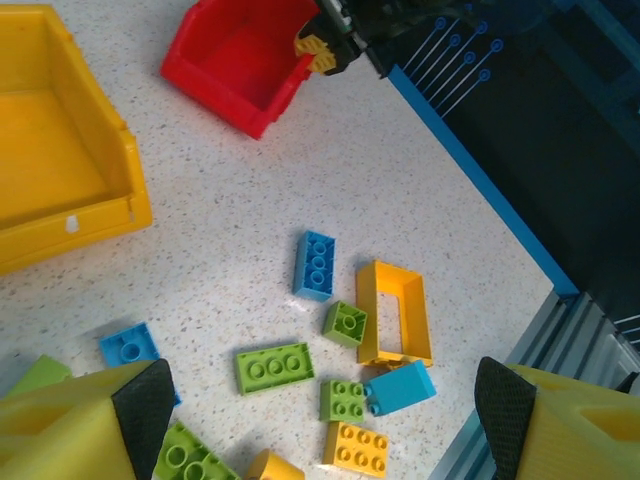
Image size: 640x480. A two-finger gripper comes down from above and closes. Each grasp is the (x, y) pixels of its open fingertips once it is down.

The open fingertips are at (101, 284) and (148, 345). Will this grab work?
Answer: No

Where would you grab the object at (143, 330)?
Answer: [[115, 323], [138, 378]]

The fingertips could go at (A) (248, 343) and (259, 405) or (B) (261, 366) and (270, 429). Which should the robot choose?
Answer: A

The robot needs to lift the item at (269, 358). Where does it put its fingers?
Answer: [[266, 337], [279, 403]]

